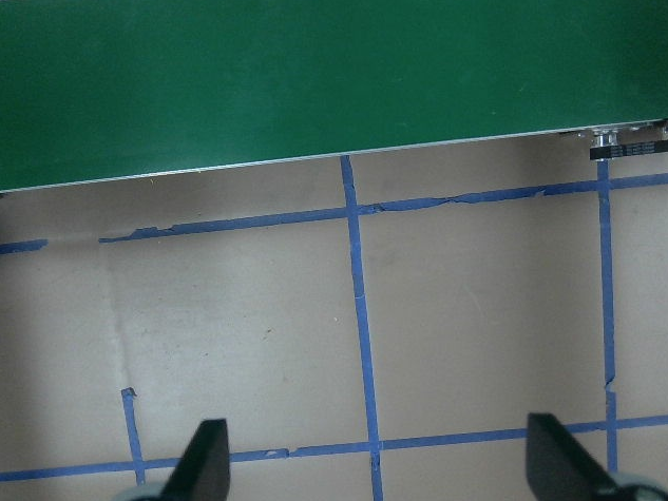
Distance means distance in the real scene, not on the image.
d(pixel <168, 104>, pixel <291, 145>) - 10.3 cm
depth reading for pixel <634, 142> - 41.4 cm
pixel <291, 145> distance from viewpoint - 38.9 cm
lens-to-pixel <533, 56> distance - 37.7 cm
